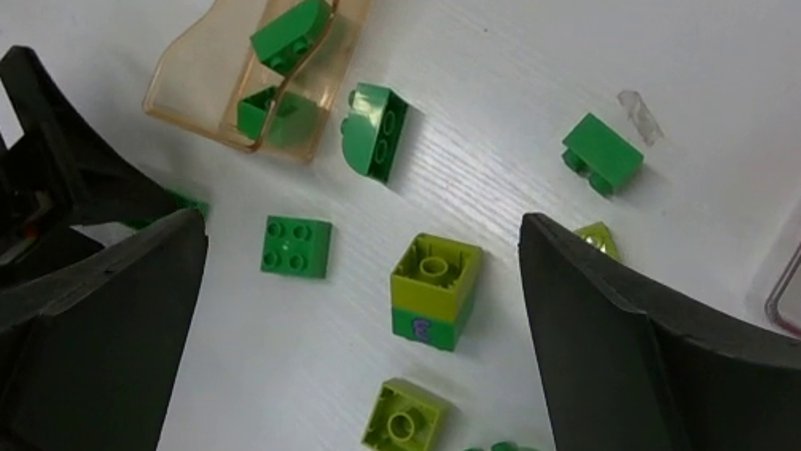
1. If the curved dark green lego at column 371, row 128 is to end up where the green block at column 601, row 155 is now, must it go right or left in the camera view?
right
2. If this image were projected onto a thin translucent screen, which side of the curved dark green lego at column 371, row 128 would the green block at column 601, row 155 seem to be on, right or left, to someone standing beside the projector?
right
